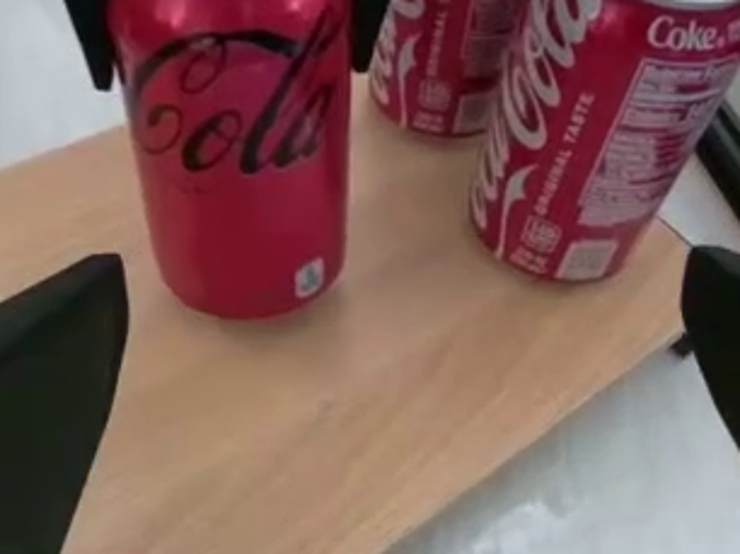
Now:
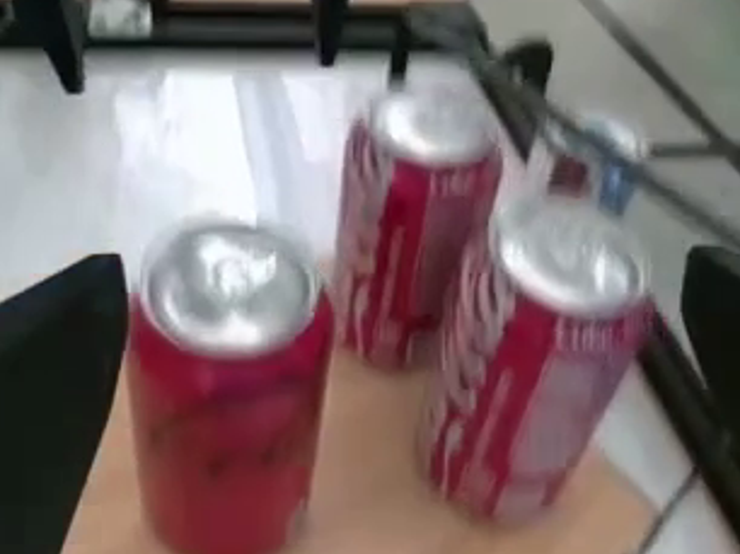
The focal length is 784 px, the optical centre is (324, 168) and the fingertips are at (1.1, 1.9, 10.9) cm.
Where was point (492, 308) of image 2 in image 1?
[571, 16]
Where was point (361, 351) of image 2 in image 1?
[404, 118]
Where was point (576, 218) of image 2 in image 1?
out of view
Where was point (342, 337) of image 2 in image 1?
[382, 100]
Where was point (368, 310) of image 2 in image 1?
[413, 68]
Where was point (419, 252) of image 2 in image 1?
out of view
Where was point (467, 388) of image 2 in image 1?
[535, 124]
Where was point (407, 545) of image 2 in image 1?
[459, 305]
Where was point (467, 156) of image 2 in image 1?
out of view
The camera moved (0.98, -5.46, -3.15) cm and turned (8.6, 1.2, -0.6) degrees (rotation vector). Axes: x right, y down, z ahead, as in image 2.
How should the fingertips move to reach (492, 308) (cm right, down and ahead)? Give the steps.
Match in image 1: (571, 16)
Lens distortion: small
With the camera's turn undone = (571, 16) rotated by (-8.6, -1.2, 0.6) degrees = (550, 139)
Disparity in y = 139 - 308 = -169 px
Pixels from centre = 139 - 168 = -29 px
Depth = (focal length · move down - pixels from centre · move ahead) / disparity = (784 · (-5.46) - (-29) · (-3.15)) / (-169) = (-4280.64 - 91.35) / (-169) = -4371.99 / (-169) = 25.9 cm
Right of the camera = (x - centre x) · depth / focal length = (492 - 324) · 25.9 / 784 = 5.5 cm
Down from the camera = (y - centre y) · depth / focal length = (308 - 168) · 25.9 / 784 = 4.6 cm
Offset = (right, down, depth) - fingertips = (5.5, 4.6, 25.9) - (1.1, 1.9, 10.9) = (4.4, 2.7, 15.0) cm
Between the fingers? no
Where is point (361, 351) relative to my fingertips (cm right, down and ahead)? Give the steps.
Match in image 1: (404, 118)
Lens distortion: small
With the camera's turn undone = (404, 118) rotated by (-8.6, -1.2, 0.6) degrees = (387, 237)
Disparity in y = 237 - 351 = -114 px
Pixels from centre = 237 - 168 = 69 px
Depth = (focal length · move down - pixels from centre · move ahead) / disparity = (784 · (-5.46) - 69 · (-3.15)) / (-114) = (-4280.64 - (-217.35)) / (-114) = -4063.29 / (-114) = 35.6 cm
Right of the camera = (x - centre x) · depth / focal length = (361 - 324) · 35.6 / 784 = 1.7 cm
Down from the camera = (y - centre y) · depth / focal length = (351 - 168) · 35.6 / 784 = 8.3 cm
Offset = (right, down, depth) - fingertips = (1.7, 8.3, 35.6) - (1.1, 1.9, 10.9) = (0.6, 6.4, 24.7) cm
Between the fingers? no
